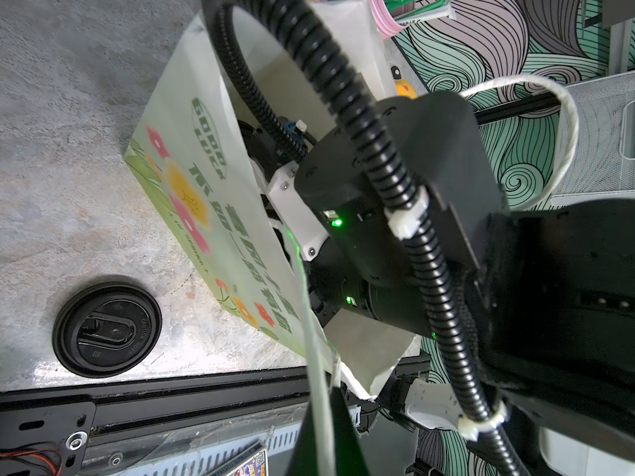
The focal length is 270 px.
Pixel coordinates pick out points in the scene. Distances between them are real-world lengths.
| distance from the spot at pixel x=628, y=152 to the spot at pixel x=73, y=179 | 959 mm |
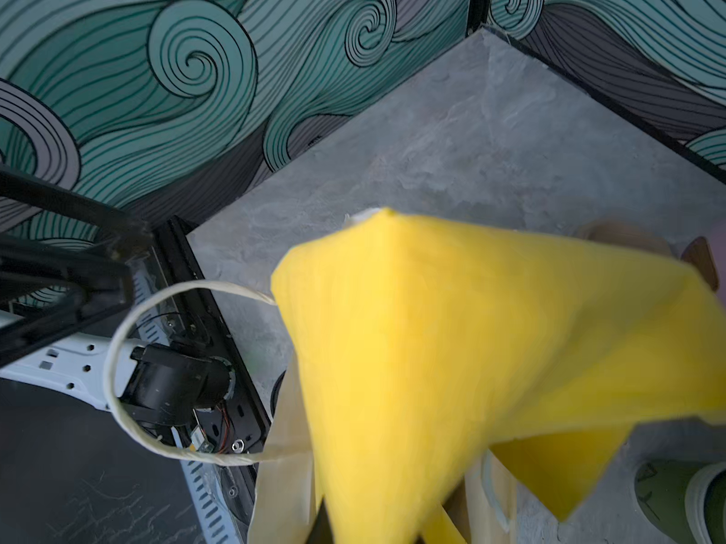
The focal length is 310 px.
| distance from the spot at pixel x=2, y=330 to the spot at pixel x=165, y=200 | 532 mm |
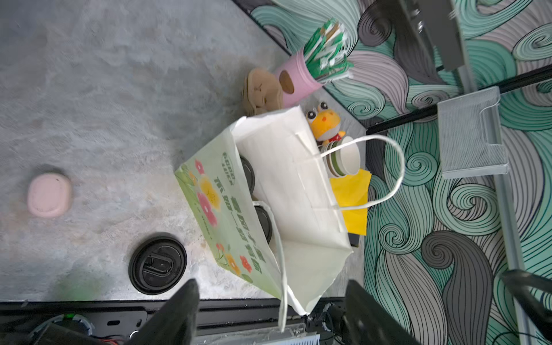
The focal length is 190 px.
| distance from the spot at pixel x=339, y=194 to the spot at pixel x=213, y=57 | 535 mm |
